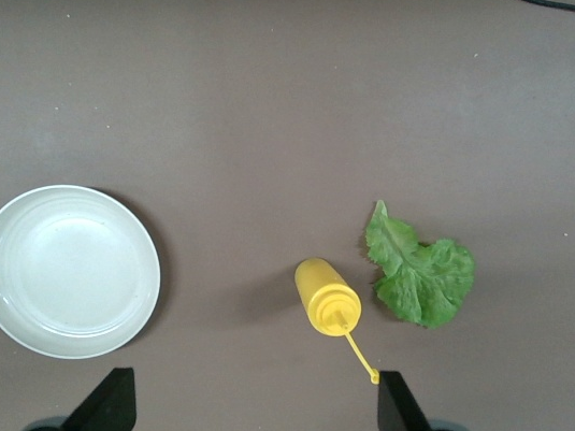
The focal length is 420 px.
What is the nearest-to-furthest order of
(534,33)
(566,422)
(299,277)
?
(299,277)
(534,33)
(566,422)

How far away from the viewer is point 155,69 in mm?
467

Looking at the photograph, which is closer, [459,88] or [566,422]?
[459,88]

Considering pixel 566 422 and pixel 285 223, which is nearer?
pixel 285 223

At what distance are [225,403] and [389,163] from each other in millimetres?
356

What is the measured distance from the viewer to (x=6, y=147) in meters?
0.47

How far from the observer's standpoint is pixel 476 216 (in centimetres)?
50.7

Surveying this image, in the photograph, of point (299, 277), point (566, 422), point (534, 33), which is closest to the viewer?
point (299, 277)

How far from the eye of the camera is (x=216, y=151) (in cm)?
47.9

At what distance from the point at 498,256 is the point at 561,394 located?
0.21m

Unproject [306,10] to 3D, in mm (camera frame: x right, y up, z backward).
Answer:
(22, 230, -470)

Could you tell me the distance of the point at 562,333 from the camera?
530mm

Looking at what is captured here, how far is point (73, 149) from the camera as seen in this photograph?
470 millimetres

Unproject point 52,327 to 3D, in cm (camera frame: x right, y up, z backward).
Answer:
(-27.6, -13.1, -47.9)

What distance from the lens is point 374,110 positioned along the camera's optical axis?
486 mm

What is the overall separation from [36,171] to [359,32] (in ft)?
1.31

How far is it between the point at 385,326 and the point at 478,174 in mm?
217

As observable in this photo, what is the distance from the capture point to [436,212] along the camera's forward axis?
1.649 feet

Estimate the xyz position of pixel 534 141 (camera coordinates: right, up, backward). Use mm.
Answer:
(299, 90, -502)

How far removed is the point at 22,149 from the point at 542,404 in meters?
0.72

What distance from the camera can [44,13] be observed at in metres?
0.45

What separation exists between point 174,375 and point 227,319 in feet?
0.32

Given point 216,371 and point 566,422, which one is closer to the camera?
point 216,371
